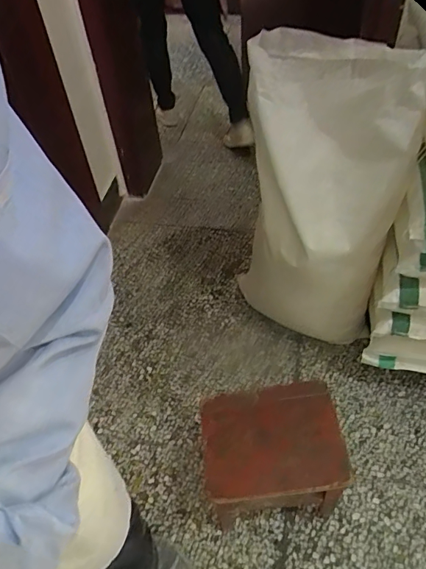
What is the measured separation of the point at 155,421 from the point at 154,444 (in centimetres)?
6.5

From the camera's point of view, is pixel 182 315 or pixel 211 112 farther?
pixel 211 112

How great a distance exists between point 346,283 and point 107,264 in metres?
0.933

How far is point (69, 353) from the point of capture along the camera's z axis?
0.252m

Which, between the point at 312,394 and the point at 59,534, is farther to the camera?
the point at 312,394

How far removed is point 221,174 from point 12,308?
1.740 meters

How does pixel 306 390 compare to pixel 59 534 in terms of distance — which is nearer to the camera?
pixel 59 534

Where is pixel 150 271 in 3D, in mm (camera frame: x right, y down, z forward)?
(-219, -44, 1551)

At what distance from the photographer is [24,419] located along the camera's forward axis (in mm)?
229

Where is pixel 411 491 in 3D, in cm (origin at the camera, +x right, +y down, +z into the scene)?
(46.8, 48.7, 102.6)

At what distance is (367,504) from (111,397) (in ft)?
2.363

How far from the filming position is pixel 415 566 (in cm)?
93.0

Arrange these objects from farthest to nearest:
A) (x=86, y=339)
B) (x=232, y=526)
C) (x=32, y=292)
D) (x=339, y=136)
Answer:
(x=232, y=526) > (x=339, y=136) > (x=86, y=339) > (x=32, y=292)

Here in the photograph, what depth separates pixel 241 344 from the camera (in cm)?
135.0

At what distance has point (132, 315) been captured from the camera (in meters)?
1.452

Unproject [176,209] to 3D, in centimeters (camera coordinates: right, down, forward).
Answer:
(-15.0, -30.6, 180.3)

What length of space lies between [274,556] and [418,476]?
0.390 m

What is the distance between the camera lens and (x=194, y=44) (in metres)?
2.075

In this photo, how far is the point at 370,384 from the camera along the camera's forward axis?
1212 millimetres

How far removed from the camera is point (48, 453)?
0.782ft

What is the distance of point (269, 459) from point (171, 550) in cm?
37.8

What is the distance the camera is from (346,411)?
1.176 metres

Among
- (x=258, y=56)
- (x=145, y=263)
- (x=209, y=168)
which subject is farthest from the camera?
(x=209, y=168)
